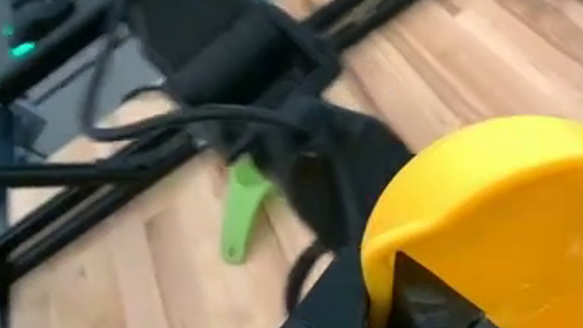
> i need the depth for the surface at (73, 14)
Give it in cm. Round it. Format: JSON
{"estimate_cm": 87}
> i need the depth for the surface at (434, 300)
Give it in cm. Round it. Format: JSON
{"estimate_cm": 8}
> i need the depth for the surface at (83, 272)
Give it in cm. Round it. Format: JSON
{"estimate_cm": 63}
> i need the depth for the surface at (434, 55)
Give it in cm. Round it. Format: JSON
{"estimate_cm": 56}
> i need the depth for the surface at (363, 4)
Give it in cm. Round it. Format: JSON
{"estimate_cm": 65}
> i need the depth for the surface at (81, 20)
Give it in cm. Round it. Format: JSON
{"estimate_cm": 86}
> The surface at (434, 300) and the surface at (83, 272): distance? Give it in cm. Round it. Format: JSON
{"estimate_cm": 62}
